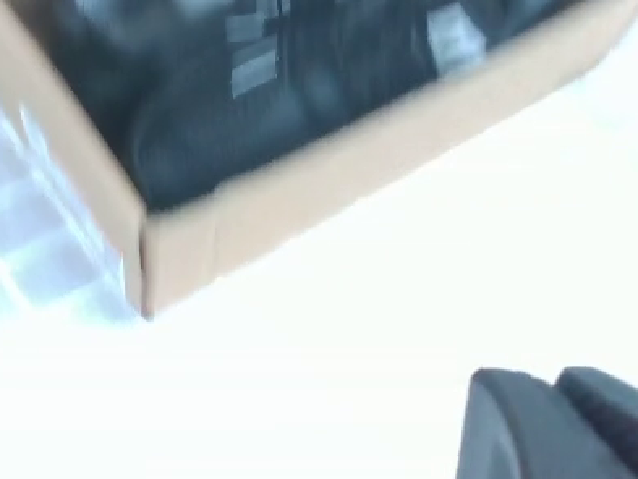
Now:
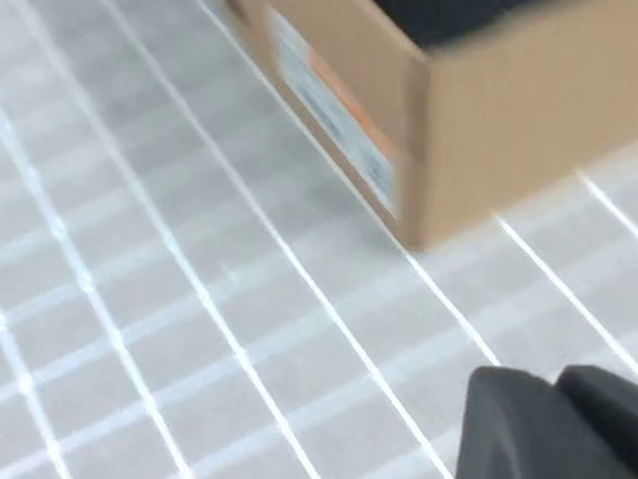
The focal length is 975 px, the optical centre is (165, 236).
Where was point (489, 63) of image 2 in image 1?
[209, 216]
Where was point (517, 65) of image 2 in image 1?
[233, 210]
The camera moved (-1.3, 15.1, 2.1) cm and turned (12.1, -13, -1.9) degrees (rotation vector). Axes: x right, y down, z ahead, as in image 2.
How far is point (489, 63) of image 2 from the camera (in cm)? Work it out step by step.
Same point in image 1: (209, 216)
Lens distortion: small
With the camera's turn undone = (209, 216) rotated by (-12.1, 13, 1.9) degrees = (438, 434)
Disparity in y = 434 − 63 = 371 px
Pixels from centre = 434 − 236 = 198 px
Depth = (focal length × move down − pixels from centre × move ahead) / disparity = (975 × 15.1 − 198 × 2.1) / 371 = (14722.5 − 415.8) / 371 = 14306.7 / 371 = 38.6 cm
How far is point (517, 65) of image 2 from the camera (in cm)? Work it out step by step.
Same point in image 1: (233, 210)
Lens distortion: small
With the camera's turn undone = (233, 210) rotated by (-12.1, 13, 1.9) degrees = (464, 429)
Disparity in y = 429 − 65 = 364 px
Pixels from centre = 429 − 236 = 193 px
Depth = (focal length × move down − pixels from centre × move ahead) / disparity = (975 × 15.1 − 193 × 2.1) / 364 = (14722.5 − 405.3) / 364 = 14317.2 / 364 = 39.3 cm
